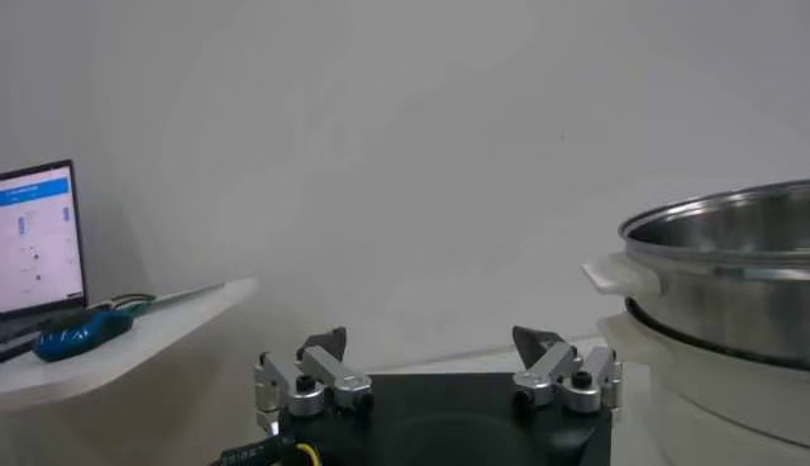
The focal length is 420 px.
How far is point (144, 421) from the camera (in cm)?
79.5
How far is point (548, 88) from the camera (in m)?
0.623
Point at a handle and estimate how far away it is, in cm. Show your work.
Pixel: (616, 274)
Edges: (586, 274), (656, 274)
Size in pixels = 656 - 586 = 70 px
True size ≈ 5.7 cm
Depth = focal length · true size / size in pixels = 420 · 5.7 / 70 = 34.2 cm
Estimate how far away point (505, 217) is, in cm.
66.0
